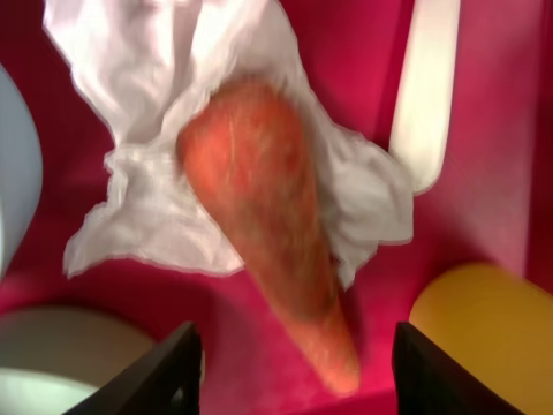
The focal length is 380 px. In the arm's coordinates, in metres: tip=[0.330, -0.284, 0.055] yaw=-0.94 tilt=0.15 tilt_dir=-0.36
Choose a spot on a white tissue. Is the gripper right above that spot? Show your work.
White tissue: at (152, 51)
Going straight down, the gripper lands at: (286, 281)
Error right in the image: about -0.032 m
Error up in the image: about 0.069 m
Image right, in the arm's axes = (cos(yaw), sin(yaw)) = (cos(-0.94), sin(-0.94)) = (0.590, -0.808)
Image up, in the arm's axes = (-sin(yaw), cos(yaw)) = (0.808, 0.590)
Move = error right * image right + error up * image up = -0.032 * (0.590, -0.808) + 0.069 * (0.808, 0.590) = (0.037, 0.067) m
Target = tip + move = (0.330, -0.284) + (0.037, 0.067) = (0.367, -0.217) m
Distance to move = sqrt(0.037^2 + 0.067^2) = 0.077 m
Lined up (within 0.02 m)? 0.077 >= 0.02, so no
